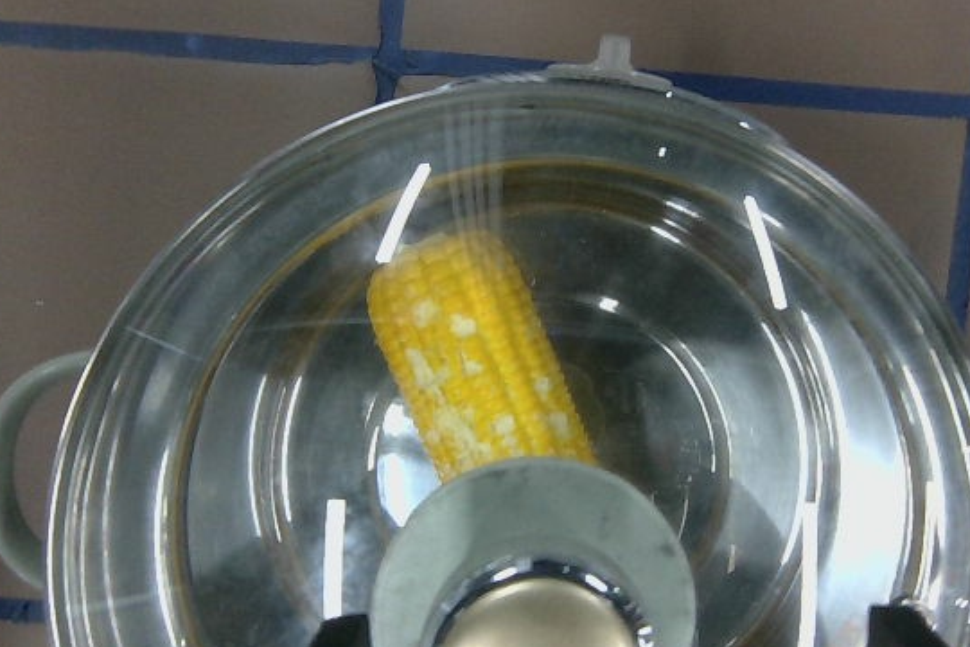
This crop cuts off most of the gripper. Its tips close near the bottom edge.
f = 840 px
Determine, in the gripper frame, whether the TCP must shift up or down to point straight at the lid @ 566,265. up
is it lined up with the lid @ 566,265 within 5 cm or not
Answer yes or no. No.
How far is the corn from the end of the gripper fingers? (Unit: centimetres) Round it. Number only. 11
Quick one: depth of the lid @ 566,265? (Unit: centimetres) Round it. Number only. 26
